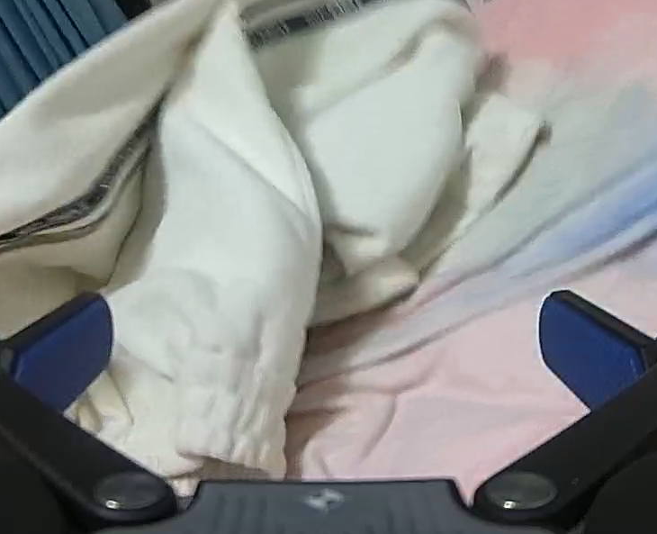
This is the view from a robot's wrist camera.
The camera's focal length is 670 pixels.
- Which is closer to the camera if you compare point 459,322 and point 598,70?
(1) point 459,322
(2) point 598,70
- (1)
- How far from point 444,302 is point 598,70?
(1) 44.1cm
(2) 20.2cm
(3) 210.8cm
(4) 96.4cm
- (2)
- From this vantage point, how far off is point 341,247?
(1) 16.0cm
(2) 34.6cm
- (2)
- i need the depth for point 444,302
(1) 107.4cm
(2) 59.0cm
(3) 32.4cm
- (3)
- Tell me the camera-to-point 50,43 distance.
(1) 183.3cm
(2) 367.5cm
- (1)
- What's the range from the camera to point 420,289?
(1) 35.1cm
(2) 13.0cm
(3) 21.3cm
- (1)
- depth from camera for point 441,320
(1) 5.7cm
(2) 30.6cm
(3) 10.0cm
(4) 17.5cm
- (2)
